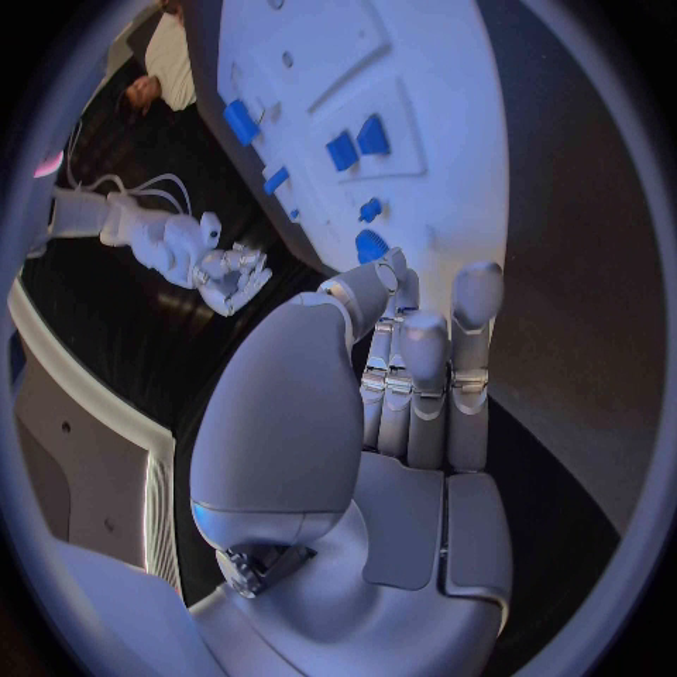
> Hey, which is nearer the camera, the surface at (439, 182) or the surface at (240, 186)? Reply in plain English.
Between the surface at (439, 182) and the surface at (240, 186), the one that comes first in depth is the surface at (439, 182).
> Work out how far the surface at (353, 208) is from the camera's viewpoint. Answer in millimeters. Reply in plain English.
Seen from the camera, the surface at (353, 208) lies at a depth of 199 millimetres.
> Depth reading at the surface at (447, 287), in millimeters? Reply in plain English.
The depth of the surface at (447, 287) is 159 millimetres.
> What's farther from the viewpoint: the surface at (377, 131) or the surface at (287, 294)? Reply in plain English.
In terms of distance to the camera, between the surface at (377, 131) and the surface at (287, 294) the larger belongs to the surface at (287, 294).
